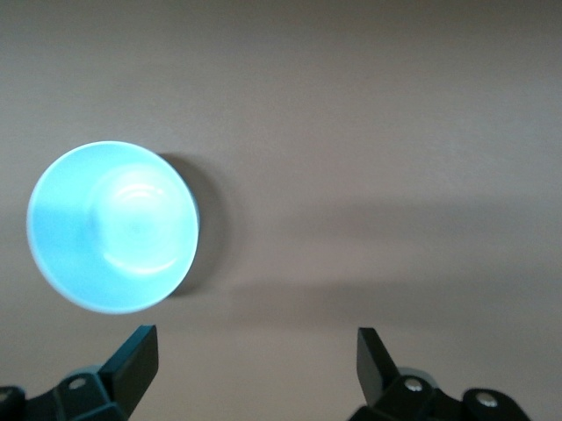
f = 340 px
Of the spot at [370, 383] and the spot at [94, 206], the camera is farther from the spot at [94, 206].
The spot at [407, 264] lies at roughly 28 centimeters from the camera.
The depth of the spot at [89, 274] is 26 centimeters.
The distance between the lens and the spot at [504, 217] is 27 centimeters.
